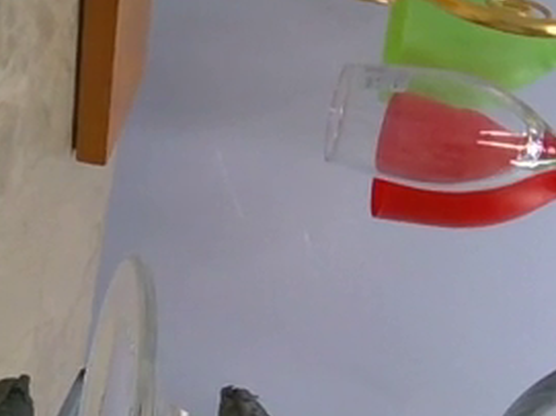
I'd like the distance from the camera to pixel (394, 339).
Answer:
approximately 79 centimetres
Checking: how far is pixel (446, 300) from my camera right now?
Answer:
approximately 79 centimetres
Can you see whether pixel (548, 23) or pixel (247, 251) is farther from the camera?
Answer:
pixel (247, 251)
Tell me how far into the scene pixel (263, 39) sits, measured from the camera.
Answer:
approximately 74 centimetres
